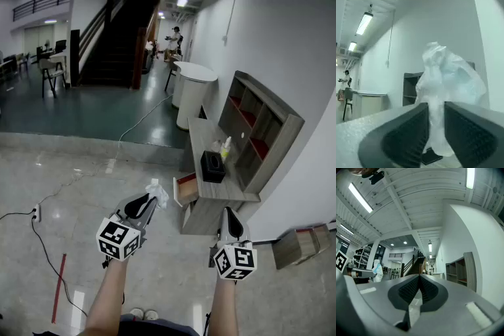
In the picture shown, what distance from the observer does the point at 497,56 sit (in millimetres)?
954

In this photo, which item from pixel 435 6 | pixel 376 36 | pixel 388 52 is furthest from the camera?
pixel 376 36

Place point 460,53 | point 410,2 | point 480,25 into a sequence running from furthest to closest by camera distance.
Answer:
point 410,2, point 460,53, point 480,25

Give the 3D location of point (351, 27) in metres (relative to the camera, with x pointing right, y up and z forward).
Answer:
(-2.198, 1.623, 3.333)

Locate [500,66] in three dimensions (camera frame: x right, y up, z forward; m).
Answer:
(0.724, 0.125, 0.976)

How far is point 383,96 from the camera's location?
2453 mm

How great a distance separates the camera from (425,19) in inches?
56.77

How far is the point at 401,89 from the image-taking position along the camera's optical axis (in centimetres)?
187.0

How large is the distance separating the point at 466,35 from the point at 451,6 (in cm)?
41.7

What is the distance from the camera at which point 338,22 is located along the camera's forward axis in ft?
8.84

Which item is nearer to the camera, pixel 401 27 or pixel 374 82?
pixel 401 27

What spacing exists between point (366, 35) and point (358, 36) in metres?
0.35

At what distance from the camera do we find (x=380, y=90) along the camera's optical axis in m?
2.64

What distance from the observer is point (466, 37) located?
937mm

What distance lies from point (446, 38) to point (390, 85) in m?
1.41

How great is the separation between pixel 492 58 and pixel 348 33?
446.4 cm

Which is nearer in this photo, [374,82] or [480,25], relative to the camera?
[480,25]

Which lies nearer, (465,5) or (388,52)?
(465,5)

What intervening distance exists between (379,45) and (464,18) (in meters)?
2.65

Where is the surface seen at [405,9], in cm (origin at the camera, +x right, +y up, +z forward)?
(-30.1, 136.7, 198.4)

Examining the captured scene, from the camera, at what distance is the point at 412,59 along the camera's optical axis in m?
1.65

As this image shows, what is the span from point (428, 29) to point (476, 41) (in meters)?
0.72

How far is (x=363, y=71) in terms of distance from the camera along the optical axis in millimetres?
4480
